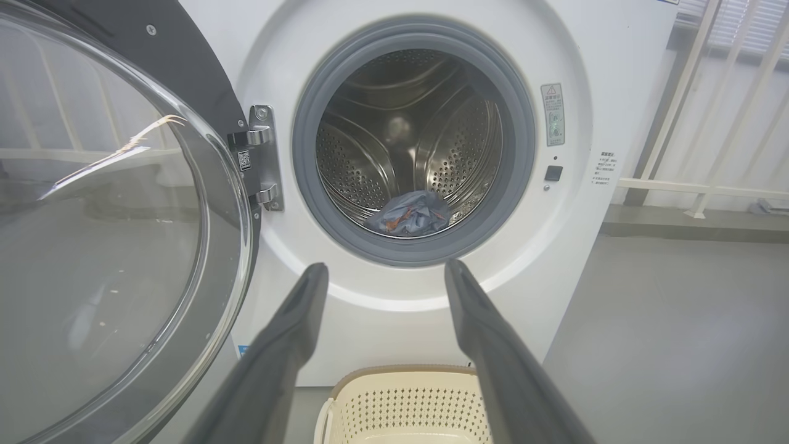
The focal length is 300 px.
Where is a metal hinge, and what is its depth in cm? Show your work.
Position in the image: (253, 143)
Edges: (249, 116), (260, 204)
Apparent span = sqrt((260 - 249)^2 + (204 - 116)^2) = 89 px
True span: about 11.3 cm
Distance = focal length * true span / apparent span = 300 * 11.3 / 89 = 38.1 cm
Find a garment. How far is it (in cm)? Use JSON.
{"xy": [415, 214], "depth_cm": 57.3}
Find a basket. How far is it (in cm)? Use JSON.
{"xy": [412, 404], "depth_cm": 53.5}
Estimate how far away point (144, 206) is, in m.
0.23
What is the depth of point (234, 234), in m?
0.27
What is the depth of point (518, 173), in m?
0.43
